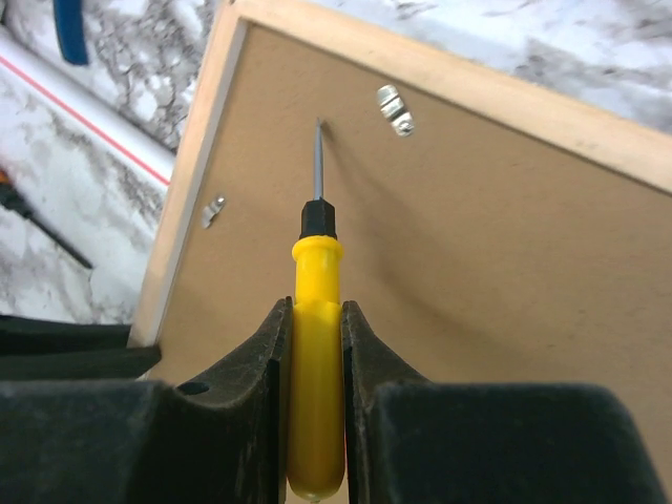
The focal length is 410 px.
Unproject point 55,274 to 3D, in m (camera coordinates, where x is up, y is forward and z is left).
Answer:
(-0.017, 0.351, 0.245)

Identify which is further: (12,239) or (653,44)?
(12,239)

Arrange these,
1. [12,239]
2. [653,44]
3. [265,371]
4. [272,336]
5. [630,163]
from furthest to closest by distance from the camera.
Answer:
[12,239] → [653,44] → [630,163] → [272,336] → [265,371]

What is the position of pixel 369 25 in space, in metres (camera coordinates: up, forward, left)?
(0.096, 0.171, -0.012)

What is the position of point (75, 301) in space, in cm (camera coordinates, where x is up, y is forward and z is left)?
(-3.9, 34.3, 22.2)

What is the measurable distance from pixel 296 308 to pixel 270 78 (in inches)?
4.78

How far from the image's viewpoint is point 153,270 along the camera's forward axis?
245mm

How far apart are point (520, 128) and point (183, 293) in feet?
0.66

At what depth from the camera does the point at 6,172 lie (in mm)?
366

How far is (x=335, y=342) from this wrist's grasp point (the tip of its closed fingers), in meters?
0.03

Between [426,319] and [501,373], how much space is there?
40 millimetres

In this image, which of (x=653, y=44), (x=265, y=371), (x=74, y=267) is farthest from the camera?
(x=74, y=267)

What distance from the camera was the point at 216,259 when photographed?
0.757ft

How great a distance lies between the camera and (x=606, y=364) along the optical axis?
0.16 meters

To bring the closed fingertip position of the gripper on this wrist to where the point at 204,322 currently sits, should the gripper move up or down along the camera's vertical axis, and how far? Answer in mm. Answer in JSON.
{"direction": "down", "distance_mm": 21}

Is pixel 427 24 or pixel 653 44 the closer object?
pixel 653 44

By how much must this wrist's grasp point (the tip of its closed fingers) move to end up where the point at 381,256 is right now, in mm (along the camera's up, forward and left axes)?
(19, 48, -26)

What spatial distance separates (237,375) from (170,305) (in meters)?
0.19

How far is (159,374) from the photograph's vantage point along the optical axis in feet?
0.89

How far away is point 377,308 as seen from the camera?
0.20 m

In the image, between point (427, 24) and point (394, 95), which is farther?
point (427, 24)

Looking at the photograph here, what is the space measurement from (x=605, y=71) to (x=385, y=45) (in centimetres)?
10.0

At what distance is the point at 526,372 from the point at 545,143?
0.313 ft

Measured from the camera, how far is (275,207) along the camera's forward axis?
0.21 m

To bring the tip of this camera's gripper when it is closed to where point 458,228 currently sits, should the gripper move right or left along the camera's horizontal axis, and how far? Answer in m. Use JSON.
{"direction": "right", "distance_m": 0.058}

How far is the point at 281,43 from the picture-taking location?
19.1cm

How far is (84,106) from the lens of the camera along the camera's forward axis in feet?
0.93
